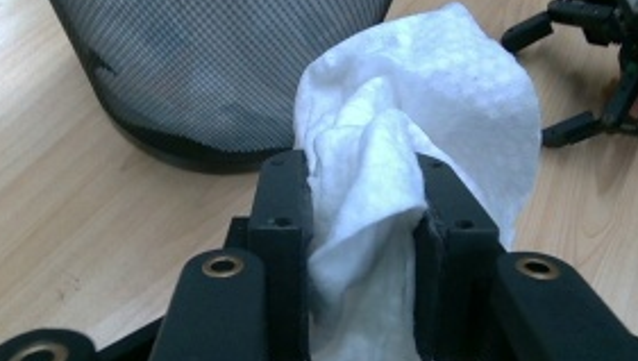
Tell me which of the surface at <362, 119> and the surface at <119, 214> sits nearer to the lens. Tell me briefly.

The surface at <362, 119>, by the look of it.

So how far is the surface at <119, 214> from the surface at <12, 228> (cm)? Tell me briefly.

About 6.0 cm apart.

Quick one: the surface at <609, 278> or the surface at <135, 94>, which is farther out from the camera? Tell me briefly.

The surface at <609, 278>, it's more distant.

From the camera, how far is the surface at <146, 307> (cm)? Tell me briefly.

Around 27.9 cm.

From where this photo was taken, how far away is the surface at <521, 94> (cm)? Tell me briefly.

About 12.0 cm.

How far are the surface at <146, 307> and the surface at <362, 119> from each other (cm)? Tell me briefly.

About 21.4 cm, straight-line.

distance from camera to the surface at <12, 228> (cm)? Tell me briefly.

Close to 28.9 cm.

